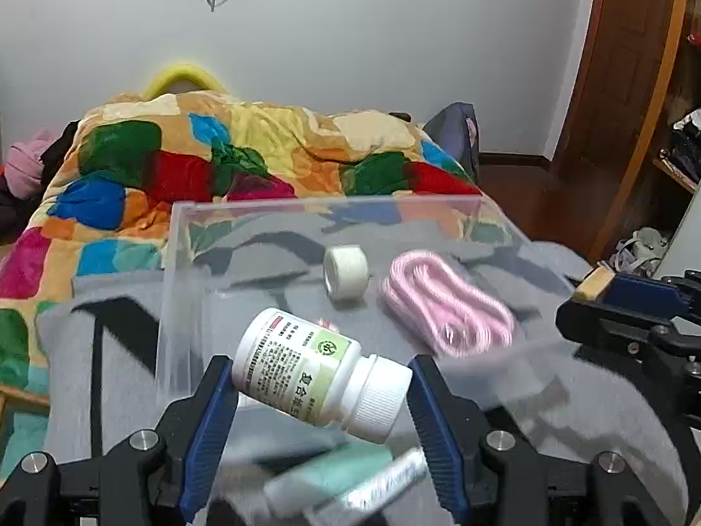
### Does the white pill bottle measure narrower than 1 centimetre? Answer yes or no.
No.

### Which is it for the white tape roll to reach the white pill bottle: farther from the camera, or closer to it?
Closer.

### Relative to the photo, should the white tape roll be pushed down or up so it arrives at the white pill bottle?
Down.

